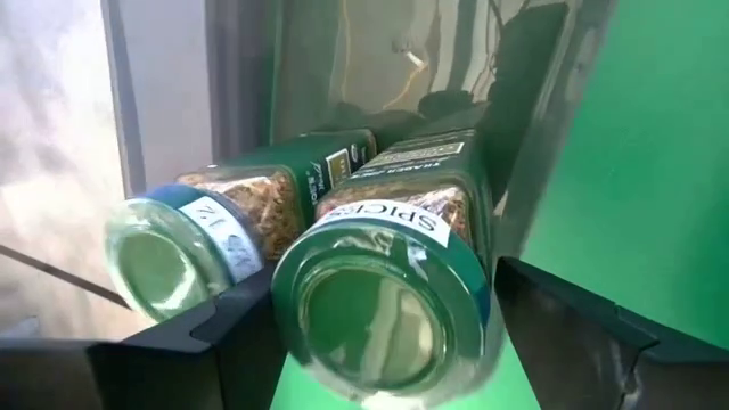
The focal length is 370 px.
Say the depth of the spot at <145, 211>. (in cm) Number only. 8.5
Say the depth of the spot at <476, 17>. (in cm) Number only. 13.1
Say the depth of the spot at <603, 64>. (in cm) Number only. 12.5
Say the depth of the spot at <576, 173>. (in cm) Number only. 14.4
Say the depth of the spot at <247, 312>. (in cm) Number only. 6.9
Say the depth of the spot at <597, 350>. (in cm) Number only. 6.3
